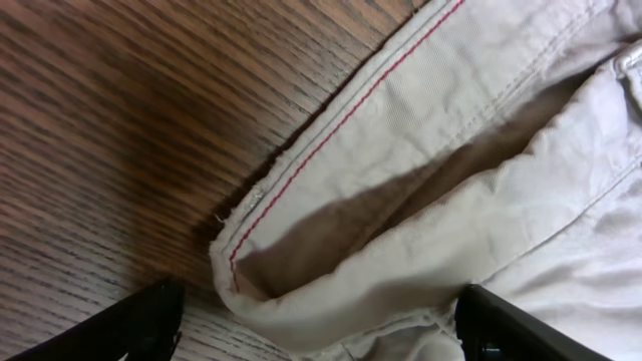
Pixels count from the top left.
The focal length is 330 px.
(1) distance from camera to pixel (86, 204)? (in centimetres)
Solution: 8.8
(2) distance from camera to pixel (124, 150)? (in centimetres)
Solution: 8.8
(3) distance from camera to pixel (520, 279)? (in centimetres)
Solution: 10.3
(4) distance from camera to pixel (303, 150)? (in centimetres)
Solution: 9.8
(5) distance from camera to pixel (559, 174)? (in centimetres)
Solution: 9.7
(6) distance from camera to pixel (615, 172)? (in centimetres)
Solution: 10.5
